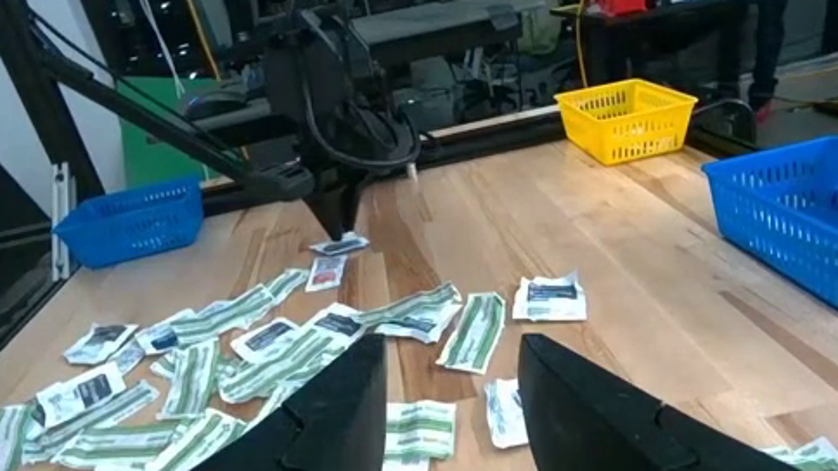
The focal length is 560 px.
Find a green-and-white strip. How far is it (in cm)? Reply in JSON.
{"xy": [194, 371], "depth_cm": 41.0}
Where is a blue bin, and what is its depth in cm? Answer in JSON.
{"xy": [833, 205], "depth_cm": 42.9}
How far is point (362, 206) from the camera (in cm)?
65.4
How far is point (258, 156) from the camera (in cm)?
104.3
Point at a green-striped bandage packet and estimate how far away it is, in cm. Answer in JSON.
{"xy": [475, 336], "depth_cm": 38.4}
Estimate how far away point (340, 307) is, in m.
0.454
